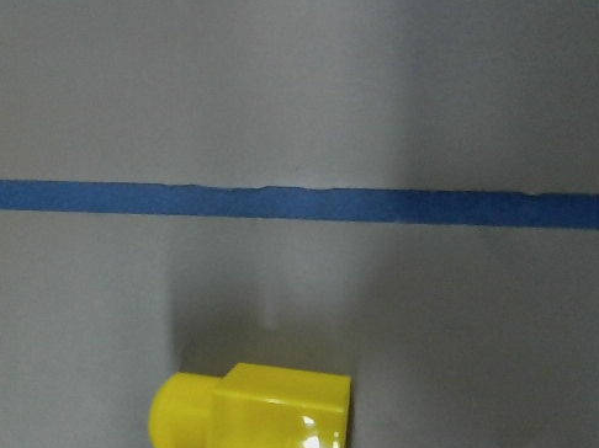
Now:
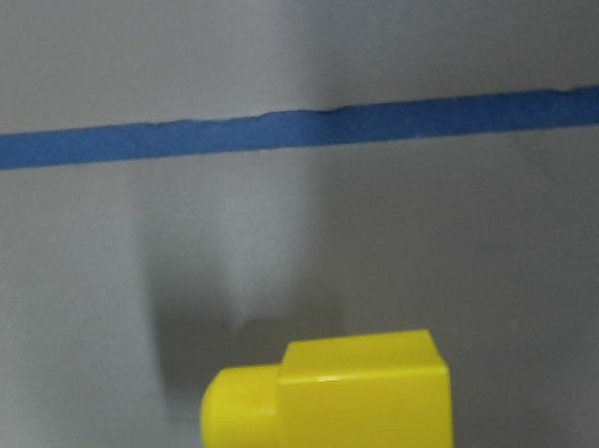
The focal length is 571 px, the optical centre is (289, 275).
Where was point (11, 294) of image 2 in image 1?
[28, 319]
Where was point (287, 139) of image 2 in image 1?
[282, 211]
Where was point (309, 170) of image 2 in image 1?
[299, 240]
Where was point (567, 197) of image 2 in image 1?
[528, 290]
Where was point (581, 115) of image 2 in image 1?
[546, 217]
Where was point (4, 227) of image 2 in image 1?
[29, 259]
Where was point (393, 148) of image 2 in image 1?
[374, 229]
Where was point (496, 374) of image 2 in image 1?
[451, 444]
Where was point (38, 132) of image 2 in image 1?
[68, 182]
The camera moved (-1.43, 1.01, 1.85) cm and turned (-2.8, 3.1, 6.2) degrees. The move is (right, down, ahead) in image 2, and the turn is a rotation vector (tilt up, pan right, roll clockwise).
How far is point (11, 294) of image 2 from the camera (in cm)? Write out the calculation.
Same point in image 1: (28, 319)
Lens distortion: small
Without the rotation = (28, 319) rotated by (2.8, -3.1, -6.2) degrees = (-4, 322)
Parallax in y = 322 − 294 = 28 px
Pixels from centre = 322 − 275 = 47 px
Depth = (focal length × move down − pixels from centre × move ahead) ÷ parallax = (571 × 1.01 − 47 × 1.85) ÷ 28 = (576.71 − 86.95) ÷ 28 = 489.76 ÷ 28 = 17.5 cm
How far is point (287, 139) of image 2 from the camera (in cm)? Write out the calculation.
Same point in image 1: (282, 211)
Lens distortion: small
Without the rotation = (282, 211) rotated by (2.8, -3.1, -6.2) degrees = (242, 185)
Parallax in y = 185 − 139 = 46 px
Pixels from centre = 185 − 275 = -90 px
Depth = (focal length × move down − pixels from centre × move ahead) ÷ parallax = (571 × 1.01 − (-90) × 1.85) ÷ 46 = (576.71 − (-166.5)) ÷ 46 = 743.21 ÷ 46 = 16.2 cm
